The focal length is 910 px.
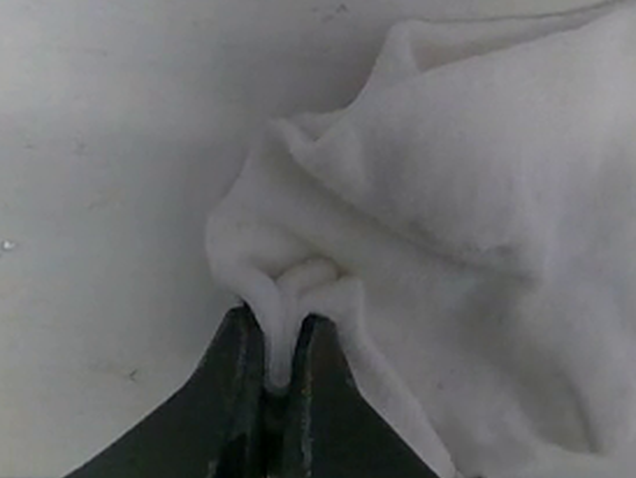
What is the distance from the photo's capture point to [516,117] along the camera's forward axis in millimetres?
147

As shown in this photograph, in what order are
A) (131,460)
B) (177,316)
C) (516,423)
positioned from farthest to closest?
(516,423) > (177,316) > (131,460)

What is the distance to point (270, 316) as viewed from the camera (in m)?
0.15

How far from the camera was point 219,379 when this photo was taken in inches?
4.36

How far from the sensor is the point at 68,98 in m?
0.13

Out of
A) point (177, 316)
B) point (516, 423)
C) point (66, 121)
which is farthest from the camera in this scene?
point (516, 423)

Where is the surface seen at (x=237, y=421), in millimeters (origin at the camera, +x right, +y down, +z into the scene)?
(-8, 19, 97)

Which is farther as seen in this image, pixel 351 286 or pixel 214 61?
pixel 351 286

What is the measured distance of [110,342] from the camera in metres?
0.15

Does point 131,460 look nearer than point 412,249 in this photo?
Yes

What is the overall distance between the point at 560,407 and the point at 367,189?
7.0 centimetres

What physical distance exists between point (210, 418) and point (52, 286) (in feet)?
0.19

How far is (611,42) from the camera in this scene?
0.477 feet

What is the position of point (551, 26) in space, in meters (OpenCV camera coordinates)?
(0.037, -0.033, 0.142)

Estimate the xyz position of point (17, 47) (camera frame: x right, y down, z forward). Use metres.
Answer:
(-0.041, -0.026, 0.125)

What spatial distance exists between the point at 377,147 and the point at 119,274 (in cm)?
4.6

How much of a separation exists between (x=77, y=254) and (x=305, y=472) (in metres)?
0.07

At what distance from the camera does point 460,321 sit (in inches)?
6.66

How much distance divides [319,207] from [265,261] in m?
0.01

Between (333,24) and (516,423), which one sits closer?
(333,24)

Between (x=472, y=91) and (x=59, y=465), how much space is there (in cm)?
9.9

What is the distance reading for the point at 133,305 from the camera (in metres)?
0.15

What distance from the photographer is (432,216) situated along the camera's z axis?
151 mm
